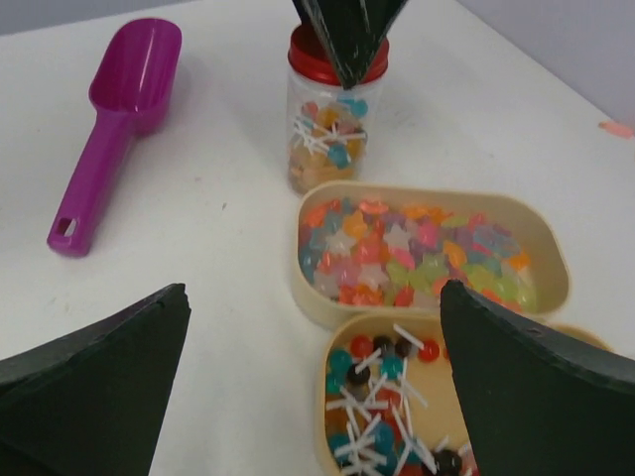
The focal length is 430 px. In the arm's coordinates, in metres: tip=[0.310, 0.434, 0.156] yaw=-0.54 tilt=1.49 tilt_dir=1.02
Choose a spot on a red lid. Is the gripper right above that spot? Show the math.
Red lid: pixel (306, 55)
Going straight down, the gripper lands at: (290, 400)
Offset right in the picture ≈ -0.004 m
Offset up in the picture ≈ 0.164 m
Picture right, in the arm's axes = (cos(yaw), sin(yaw)) = (cos(-0.54), sin(-0.54)) = (0.858, -0.514)
Picture up, in the arm's axes = (-sin(yaw), cos(yaw)) = (0.514, 0.858)
Move = offset right × picture right + offset up × picture up = -0.004 × (0.858, -0.514) + 0.164 × (0.514, 0.858) = (0.081, 0.143) m
Target = tip + move = (0.310, 0.434) + (0.081, 0.143) = (0.391, 0.577) m
Distance to move = √(0.081² + 0.143²) = 0.164 m
Lined up (within 0.02 m)? 0.164 ≥ 0.02, so no
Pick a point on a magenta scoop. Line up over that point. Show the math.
Magenta scoop: pixel (131, 88)
Going straight down, the gripper lands at: (290, 400)
Offset right in the picture ≈ -0.148 m
Offset up in the picture ≈ 0.246 m
Picture right, in the arm's axes = (cos(yaw), sin(yaw)) = (cos(-0.54), sin(-0.54)) = (0.858, -0.514)
Picture up, in the arm's axes = (-sin(yaw), cos(yaw)) = (0.514, 0.858)
Move = offset right × picture right + offset up × picture up = -0.148 × (0.858, -0.514) + 0.246 × (0.514, 0.858) = (-0.001, 0.287) m
Target = tip + move = (0.310, 0.434) + (-0.001, 0.287) = (0.309, 0.721) m
Distance to move = √((-0.001)² + 0.287²) = 0.287 m
Already lined up (within 0.02 m)? 0.287 ≥ 0.02, so no
